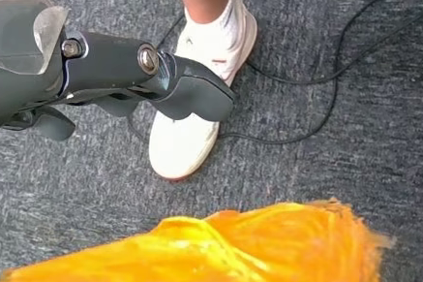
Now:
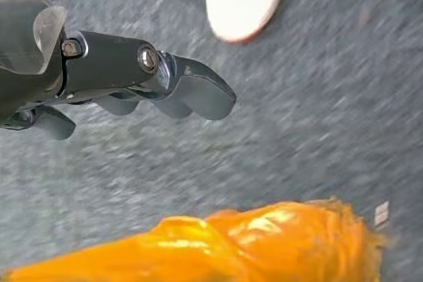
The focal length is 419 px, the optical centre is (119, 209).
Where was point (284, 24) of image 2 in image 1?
[207, 172]
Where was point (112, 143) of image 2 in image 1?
[38, 234]
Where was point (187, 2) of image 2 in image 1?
[132, 131]
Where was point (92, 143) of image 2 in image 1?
[18, 229]
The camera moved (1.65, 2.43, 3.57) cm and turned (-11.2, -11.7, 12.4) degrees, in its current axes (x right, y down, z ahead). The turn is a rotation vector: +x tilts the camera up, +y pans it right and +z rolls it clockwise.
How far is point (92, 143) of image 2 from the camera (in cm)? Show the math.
In image 1: (18, 229)
Lens distortion: small
With the camera's turn undone = (18, 229) rotated by (11.2, 11.7, -12.4) degrees = (102, 159)
Shift in y = 159 − 143 = 16 px
Pixels from centre = 159 − 209 = -50 px
Depth = (focal length × move down − pixels from centre × move ahead) / shift = (419 × 2.43 − (-50) × 3.57) / 16 = (1018.17 − (-178.5)) / 16 = 1196.67 / 16 = 74.8 cm
